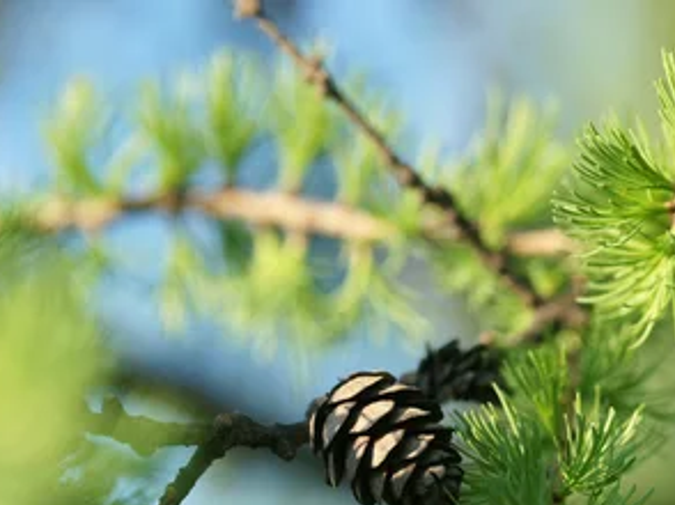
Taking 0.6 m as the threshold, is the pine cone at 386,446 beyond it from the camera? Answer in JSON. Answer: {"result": false}
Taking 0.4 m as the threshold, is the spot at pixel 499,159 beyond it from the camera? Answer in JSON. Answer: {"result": true}
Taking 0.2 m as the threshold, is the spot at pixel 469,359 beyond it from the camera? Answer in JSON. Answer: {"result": true}
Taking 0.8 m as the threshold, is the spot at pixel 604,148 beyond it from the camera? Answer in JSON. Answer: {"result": false}
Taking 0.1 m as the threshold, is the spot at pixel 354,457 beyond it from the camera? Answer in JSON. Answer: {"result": true}
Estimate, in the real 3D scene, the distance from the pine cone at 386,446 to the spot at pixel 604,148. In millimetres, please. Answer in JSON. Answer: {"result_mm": 62}
